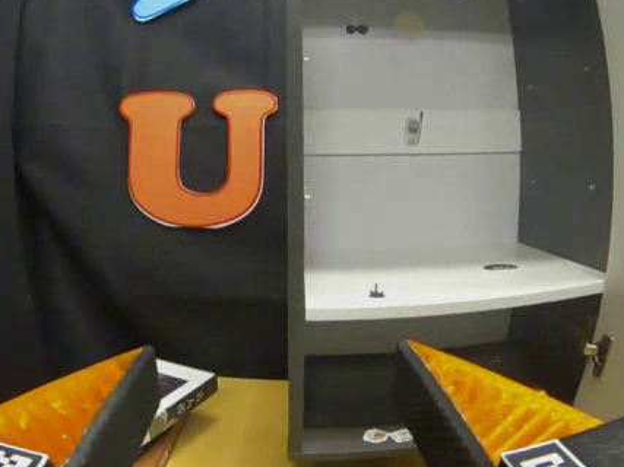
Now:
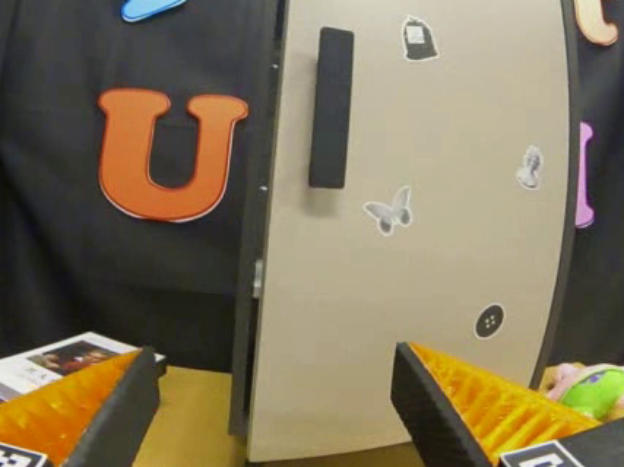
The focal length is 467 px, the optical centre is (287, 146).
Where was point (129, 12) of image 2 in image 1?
[140, 11]
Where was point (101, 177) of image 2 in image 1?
[131, 188]
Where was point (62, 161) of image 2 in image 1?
[88, 175]
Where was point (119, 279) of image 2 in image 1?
[161, 292]
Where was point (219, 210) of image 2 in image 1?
[258, 212]
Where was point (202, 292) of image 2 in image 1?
[251, 300]
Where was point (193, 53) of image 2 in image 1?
[213, 48]
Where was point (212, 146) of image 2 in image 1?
[244, 145]
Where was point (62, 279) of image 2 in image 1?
[103, 299]
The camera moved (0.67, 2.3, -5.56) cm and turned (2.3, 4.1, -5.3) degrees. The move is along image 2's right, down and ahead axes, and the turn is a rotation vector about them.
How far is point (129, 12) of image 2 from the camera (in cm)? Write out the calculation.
Same point in image 1: (140, 11)
Lens distortion: too large to triangulate
Depth by eye ~ 94.9 cm
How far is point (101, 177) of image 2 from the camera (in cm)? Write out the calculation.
Same point in image 1: (131, 188)
Lens distortion: too large to triangulate
Depth by eye ~ 86.3 cm
